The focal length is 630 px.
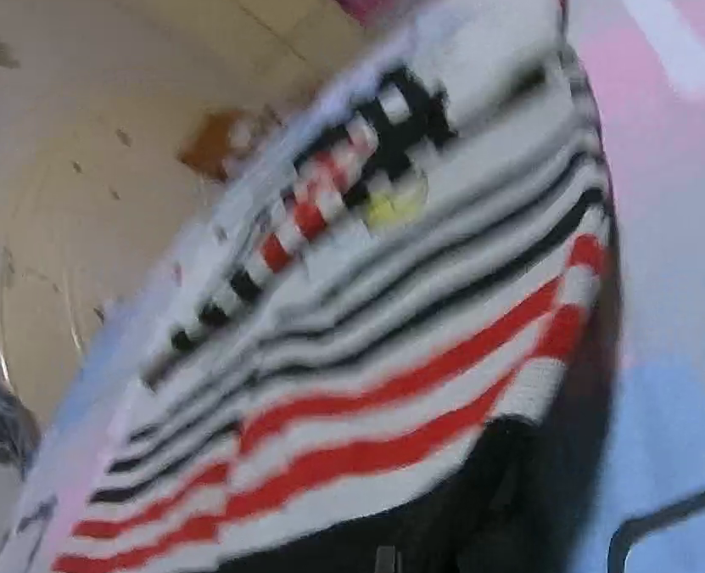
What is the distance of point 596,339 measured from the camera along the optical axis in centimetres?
20.3

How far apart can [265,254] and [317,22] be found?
96.54 inches

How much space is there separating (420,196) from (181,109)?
7.410 feet

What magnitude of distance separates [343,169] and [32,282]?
1.34 metres

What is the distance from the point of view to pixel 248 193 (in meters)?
0.77

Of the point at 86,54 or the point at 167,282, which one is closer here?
the point at 167,282

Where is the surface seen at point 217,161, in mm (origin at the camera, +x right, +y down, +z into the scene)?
(-485, -459, 2235)

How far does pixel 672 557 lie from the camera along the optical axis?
0.443 ft

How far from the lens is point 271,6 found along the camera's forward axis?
8.672 ft

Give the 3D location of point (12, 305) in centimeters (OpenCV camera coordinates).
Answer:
(-87.6, 0.9, 147.5)

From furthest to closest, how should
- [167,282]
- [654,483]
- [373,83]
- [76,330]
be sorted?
[76,330]
[167,282]
[373,83]
[654,483]

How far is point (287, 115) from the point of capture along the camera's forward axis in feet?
7.71

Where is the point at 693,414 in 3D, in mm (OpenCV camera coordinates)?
(94, 33, 156)

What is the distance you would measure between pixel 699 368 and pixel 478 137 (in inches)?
8.90

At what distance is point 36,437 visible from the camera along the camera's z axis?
1301mm

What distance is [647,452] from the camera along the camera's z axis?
0.528ft

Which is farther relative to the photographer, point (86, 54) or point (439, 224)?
point (86, 54)

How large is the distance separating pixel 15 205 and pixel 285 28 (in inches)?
60.74

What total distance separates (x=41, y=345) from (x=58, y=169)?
624 mm

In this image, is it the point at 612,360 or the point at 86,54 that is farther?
the point at 86,54

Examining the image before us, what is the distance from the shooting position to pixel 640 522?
148 millimetres

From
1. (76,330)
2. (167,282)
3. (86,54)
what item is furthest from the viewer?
(86,54)

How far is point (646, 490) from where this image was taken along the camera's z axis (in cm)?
15.3
